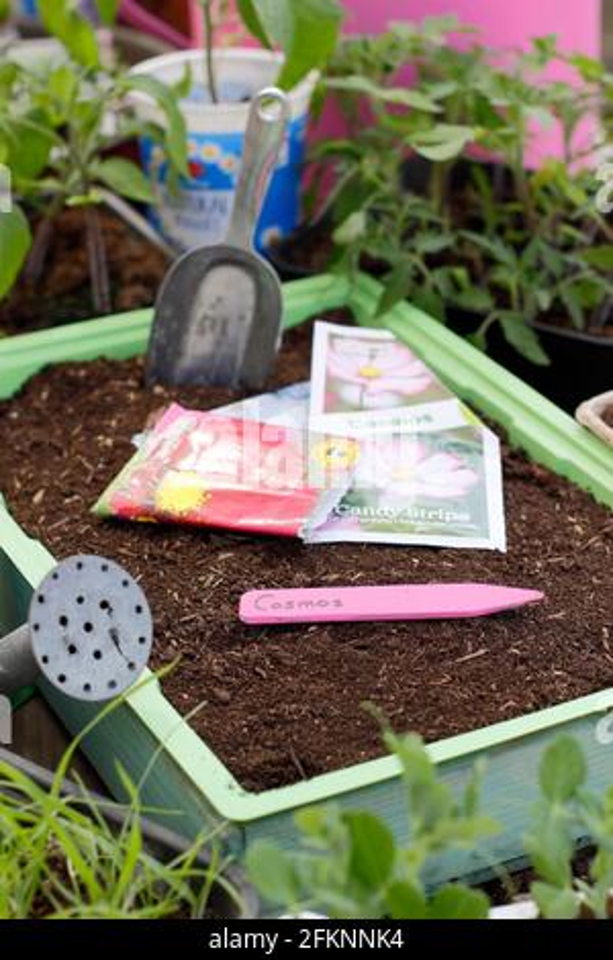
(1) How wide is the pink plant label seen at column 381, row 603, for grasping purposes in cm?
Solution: 2 cm
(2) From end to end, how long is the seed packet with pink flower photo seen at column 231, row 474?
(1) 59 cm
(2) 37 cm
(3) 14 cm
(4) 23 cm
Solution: (3)
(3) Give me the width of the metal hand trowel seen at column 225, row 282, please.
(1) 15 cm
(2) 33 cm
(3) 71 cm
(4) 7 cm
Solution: (4)
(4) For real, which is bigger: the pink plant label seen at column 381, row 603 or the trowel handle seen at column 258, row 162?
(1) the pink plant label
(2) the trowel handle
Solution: (1)
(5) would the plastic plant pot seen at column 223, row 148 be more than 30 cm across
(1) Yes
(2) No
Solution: (2)
